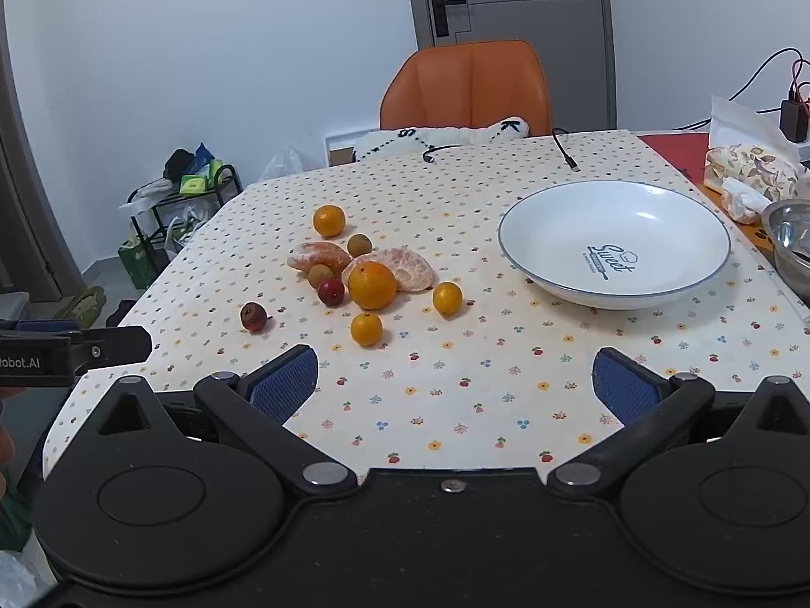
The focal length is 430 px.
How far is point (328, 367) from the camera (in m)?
0.307
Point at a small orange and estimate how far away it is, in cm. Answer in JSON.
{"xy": [371, 283], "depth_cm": 34.9}
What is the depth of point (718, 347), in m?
0.262
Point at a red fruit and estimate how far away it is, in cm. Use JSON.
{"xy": [253, 314], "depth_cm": 34.6}
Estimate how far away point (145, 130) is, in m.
1.792
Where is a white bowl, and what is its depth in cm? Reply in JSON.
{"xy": [602, 244], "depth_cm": 39.2}
